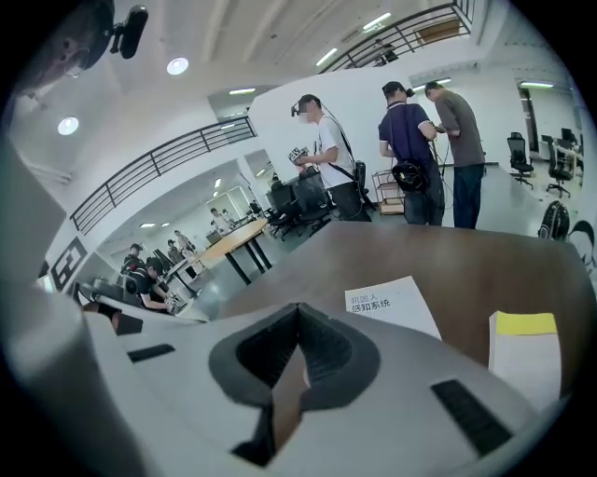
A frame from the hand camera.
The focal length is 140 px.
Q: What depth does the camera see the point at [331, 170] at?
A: about 110.0 cm
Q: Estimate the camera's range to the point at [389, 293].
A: about 30.9 cm
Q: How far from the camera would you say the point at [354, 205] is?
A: about 114.8 cm
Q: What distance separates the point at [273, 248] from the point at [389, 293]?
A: about 268.6 cm
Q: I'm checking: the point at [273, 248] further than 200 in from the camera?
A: no
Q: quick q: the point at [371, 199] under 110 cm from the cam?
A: no
